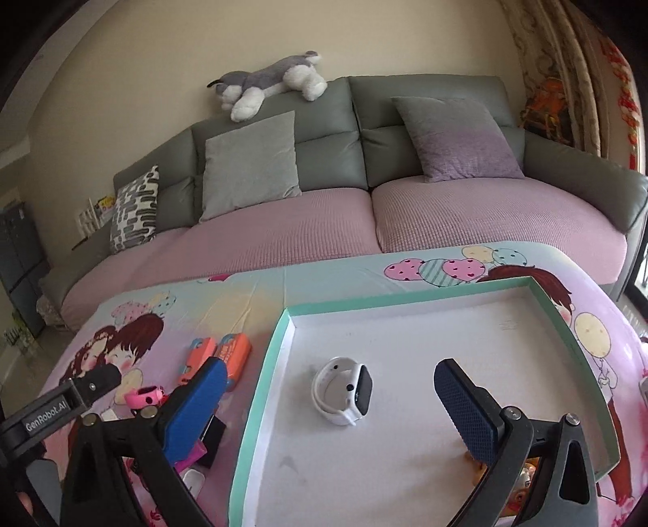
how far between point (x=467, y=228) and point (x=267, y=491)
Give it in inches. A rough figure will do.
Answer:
20 in
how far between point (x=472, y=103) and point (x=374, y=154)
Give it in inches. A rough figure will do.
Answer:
19 in
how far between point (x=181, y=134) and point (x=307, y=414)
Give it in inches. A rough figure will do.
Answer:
56 in
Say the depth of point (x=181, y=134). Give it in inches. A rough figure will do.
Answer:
38 in
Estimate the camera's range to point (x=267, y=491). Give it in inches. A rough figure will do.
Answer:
6 in
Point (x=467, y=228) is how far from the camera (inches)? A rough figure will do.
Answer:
17 in
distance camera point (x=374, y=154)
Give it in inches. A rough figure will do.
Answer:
33 in
